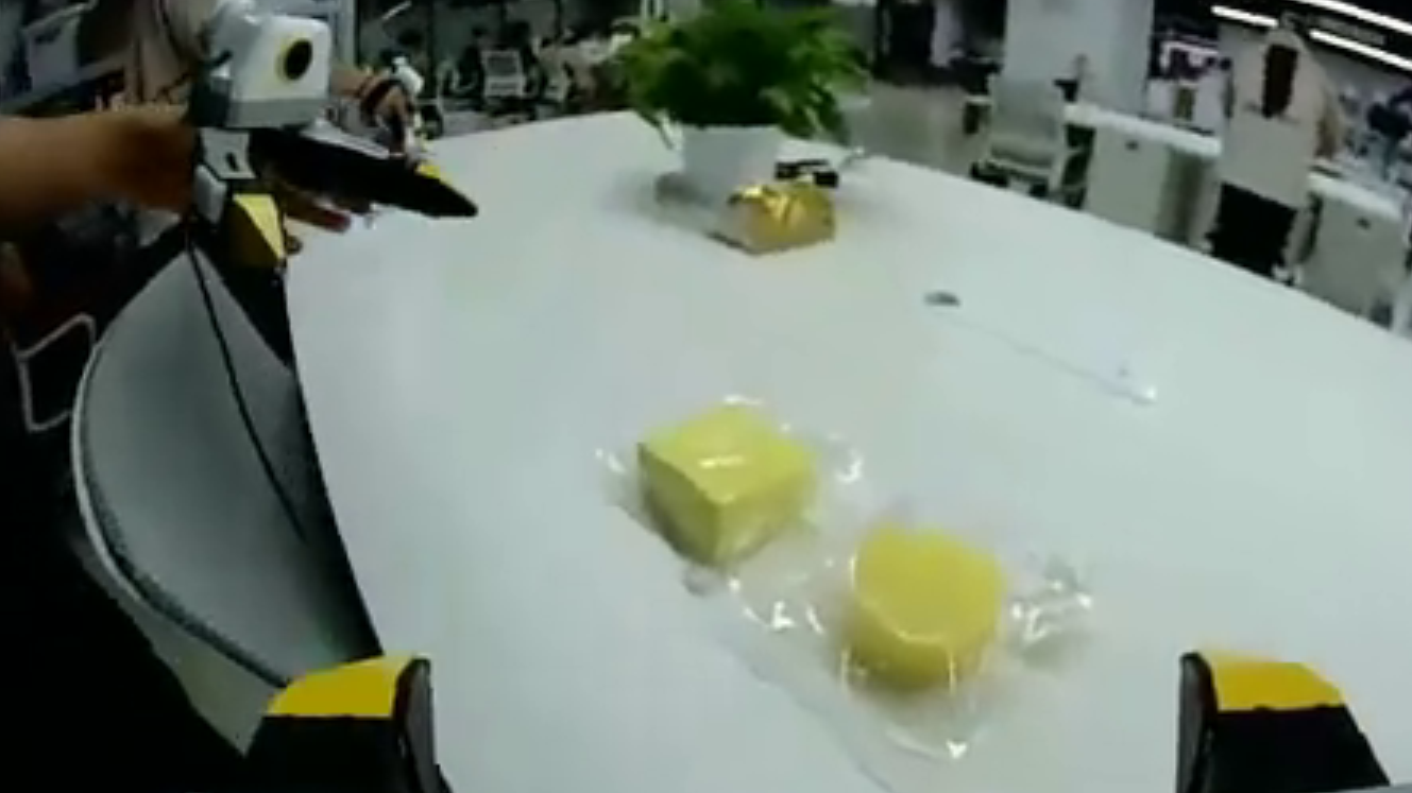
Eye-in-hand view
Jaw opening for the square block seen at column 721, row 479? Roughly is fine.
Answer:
10 centimeters
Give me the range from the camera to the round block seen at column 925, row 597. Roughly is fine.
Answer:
30 centimeters
